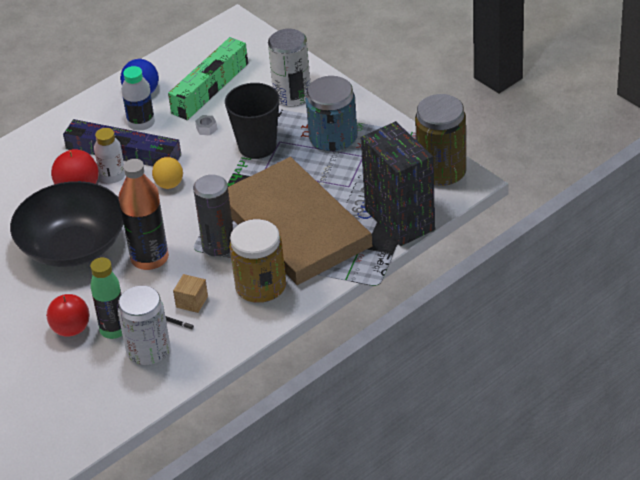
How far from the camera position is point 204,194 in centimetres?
280.5

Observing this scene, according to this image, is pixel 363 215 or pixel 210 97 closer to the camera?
pixel 363 215

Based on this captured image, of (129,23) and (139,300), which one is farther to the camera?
(129,23)

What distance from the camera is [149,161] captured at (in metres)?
3.057

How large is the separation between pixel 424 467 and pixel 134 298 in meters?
0.514

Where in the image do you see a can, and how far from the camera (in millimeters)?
(213,214), 2828 millimeters

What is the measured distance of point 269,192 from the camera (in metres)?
2.953

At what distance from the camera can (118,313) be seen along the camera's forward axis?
2.698 m

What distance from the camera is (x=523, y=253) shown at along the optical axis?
7.750 ft

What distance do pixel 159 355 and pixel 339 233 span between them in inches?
13.93

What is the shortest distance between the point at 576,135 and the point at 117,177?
1.517m

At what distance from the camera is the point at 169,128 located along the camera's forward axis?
123.29 inches

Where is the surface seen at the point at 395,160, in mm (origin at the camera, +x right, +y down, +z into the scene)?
(115, -121, 2800)

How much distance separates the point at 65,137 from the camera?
3088 millimetres

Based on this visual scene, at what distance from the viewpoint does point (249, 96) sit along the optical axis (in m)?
3.056

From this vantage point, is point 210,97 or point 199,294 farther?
point 210,97

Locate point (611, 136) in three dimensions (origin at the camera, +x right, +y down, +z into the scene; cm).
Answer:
(66.7, -23.7, 422.3)

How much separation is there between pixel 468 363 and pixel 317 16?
7.645ft
